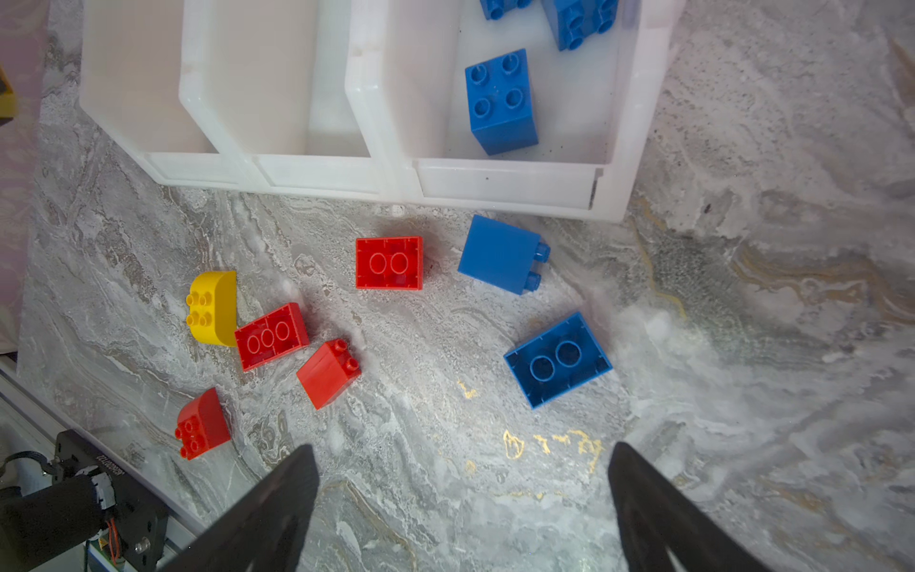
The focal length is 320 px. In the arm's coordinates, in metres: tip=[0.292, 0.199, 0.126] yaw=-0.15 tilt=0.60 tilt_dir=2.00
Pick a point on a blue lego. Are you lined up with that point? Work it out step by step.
Blue lego: pixel (503, 249)
Spot straight below the gripper: (513, 379)
Gap right in the image ≈ -0.004 m
Gap up in the image ≈ 0.068 m
Image right, in the arm's axes = (cos(yaw), sin(yaw)) = (cos(-0.15), sin(-0.15)) = (0.989, -0.149)
Image up, in the arm's axes = (-sin(yaw), cos(yaw)) = (0.149, 0.989)
Move = gap right × image right + gap up × image up = -0.004 × (0.989, -0.149) + 0.068 × (0.149, 0.989) = (0.006, 0.068) m
Goal = tip + move = (0.292, 0.199) + (0.006, 0.068) = (0.298, 0.267) m
Distance to move = √(0.006² + 0.068²) = 0.068 m
Lined up (within 0.02 m)? 0.068 ≥ 0.02, so no
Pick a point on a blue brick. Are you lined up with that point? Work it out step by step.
Blue brick: pixel (560, 360)
Spot straight below the gripper: (513, 379)
Gap right in the image ≈ 0.025 m
Gap up in the image ≈ 0.012 m
Image right, in the arm's axes = (cos(yaw), sin(yaw)) = (cos(-0.15), sin(-0.15)) = (0.989, -0.149)
Image up, in the arm's axes = (-sin(yaw), cos(yaw)) = (0.149, 0.989)
Move = gap right × image right + gap up × image up = 0.025 × (0.989, -0.149) + 0.012 × (0.149, 0.989) = (0.027, 0.008) m
Goal = tip + move = (0.292, 0.199) + (0.027, 0.008) = (0.319, 0.207) m
Distance to move = √(0.027² + 0.008²) = 0.028 m
Lined up (within 0.02 m)? 0.028 ≥ 0.02, so no
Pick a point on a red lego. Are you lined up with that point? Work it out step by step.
Red lego: pixel (274, 334)
Spot straight below the gripper: (513, 379)
Gap right in the image ≈ -0.183 m
Gap up in the image ≈ 0.015 m
Image right, in the arm's axes = (cos(yaw), sin(yaw)) = (cos(-0.15), sin(-0.15)) = (0.989, -0.149)
Image up, in the arm's axes = (-sin(yaw), cos(yaw)) = (0.149, 0.989)
Move = gap right × image right + gap up × image up = -0.183 × (0.989, -0.149) + 0.015 × (0.149, 0.989) = (-0.179, 0.042) m
Goal = tip + move = (0.292, 0.199) + (-0.179, 0.042) = (0.113, 0.241) m
Distance to move = √((-0.179)² + 0.042²) = 0.184 m
Lined up (within 0.02 m)? 0.184 ≥ 0.02, so no
